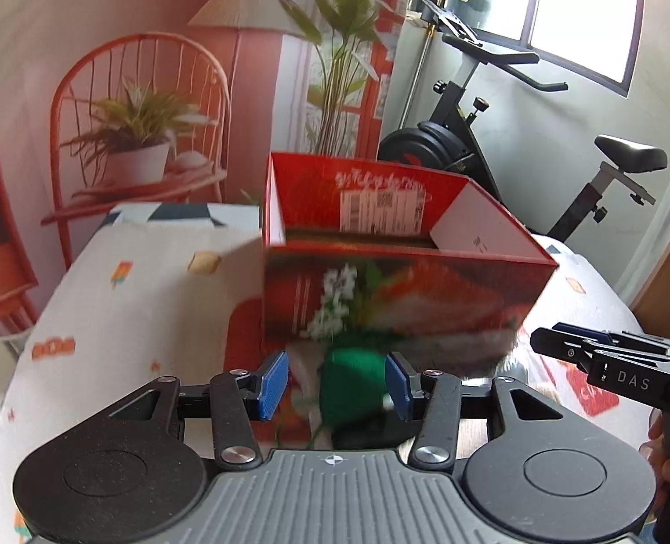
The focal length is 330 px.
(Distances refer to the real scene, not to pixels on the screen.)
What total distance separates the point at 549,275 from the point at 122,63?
77.8 centimetres

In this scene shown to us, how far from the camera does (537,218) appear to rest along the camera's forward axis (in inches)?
43.76

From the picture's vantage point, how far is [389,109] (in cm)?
134.9

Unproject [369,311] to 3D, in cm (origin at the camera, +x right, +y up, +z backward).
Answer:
(3.1, -3.6, -29.1)

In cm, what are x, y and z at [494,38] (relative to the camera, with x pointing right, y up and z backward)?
(71.8, 106.2, -107.2)

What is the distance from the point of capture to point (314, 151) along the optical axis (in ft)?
2.869

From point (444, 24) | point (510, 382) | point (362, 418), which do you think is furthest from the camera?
point (444, 24)

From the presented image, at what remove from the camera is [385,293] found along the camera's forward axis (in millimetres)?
281

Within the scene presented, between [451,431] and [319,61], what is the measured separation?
860 mm

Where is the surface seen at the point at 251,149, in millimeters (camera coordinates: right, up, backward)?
(-209, 307, -763)

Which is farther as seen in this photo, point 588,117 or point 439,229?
point 588,117

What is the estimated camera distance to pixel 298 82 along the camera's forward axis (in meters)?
0.716

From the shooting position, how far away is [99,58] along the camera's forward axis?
39.9cm

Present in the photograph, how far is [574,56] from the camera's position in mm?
867

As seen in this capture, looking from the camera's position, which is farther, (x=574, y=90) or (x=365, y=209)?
(x=574, y=90)

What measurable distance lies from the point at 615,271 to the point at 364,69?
1.124 metres

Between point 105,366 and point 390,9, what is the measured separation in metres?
1.026

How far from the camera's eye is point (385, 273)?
0.267m

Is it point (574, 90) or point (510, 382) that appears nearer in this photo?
point (510, 382)

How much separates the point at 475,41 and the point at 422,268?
1.128 metres

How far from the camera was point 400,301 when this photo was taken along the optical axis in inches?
11.40

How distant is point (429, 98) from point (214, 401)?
155.0cm

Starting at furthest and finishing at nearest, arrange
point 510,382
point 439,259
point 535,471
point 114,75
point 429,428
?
point 114,75, point 439,259, point 510,382, point 429,428, point 535,471
